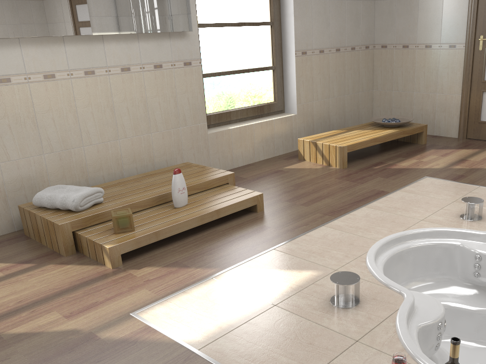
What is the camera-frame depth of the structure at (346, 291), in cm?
256.6
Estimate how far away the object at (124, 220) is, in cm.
322.9
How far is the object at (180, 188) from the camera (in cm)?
360.0
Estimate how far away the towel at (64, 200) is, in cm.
347.7
